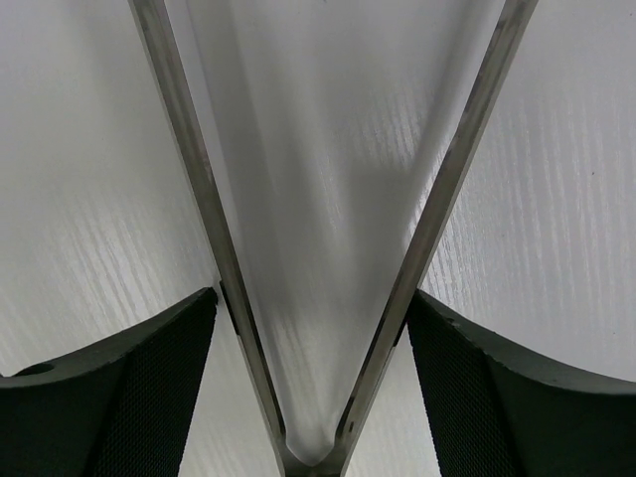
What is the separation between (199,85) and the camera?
13.0 centimetres

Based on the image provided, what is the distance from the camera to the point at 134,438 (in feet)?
0.27

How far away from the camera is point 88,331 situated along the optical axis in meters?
0.15

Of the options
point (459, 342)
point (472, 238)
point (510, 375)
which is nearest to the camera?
point (510, 375)

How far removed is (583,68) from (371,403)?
0.489 ft

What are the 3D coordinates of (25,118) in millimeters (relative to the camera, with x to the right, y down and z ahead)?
(-100, -42, 132)

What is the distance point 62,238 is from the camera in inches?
5.68

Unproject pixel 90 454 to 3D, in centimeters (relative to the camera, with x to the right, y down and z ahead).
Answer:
(-4.0, 3.8, 6.8)

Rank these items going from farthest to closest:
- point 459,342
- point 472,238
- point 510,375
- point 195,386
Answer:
1. point 472,238
2. point 195,386
3. point 459,342
4. point 510,375

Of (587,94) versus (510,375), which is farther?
(587,94)

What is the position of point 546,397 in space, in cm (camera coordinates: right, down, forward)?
(3.6, 2.4, 6.0)

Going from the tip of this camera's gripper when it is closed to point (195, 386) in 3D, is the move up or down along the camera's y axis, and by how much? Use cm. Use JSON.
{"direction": "down", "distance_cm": 2.6}

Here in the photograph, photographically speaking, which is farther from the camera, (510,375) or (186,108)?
(186,108)

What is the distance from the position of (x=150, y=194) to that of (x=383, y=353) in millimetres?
109

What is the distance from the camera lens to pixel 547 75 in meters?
0.13

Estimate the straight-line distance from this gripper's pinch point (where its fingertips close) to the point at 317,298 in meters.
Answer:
0.005

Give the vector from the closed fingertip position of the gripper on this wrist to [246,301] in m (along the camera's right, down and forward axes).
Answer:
(-0.024, 0.003, 0.003)

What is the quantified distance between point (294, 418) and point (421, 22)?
160 mm

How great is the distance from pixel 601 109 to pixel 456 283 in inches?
3.08

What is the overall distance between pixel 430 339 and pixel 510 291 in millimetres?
54

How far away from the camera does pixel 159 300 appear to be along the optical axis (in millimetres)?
152

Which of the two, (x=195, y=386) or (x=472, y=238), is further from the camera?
(x=472, y=238)

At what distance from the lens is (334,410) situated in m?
0.17

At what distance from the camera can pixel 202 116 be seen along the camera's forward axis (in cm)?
13.2

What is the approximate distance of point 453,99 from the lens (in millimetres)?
132

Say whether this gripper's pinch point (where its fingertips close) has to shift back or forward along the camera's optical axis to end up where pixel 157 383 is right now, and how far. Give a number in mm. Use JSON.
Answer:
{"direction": "back", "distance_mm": 54}

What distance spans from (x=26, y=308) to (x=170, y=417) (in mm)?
92
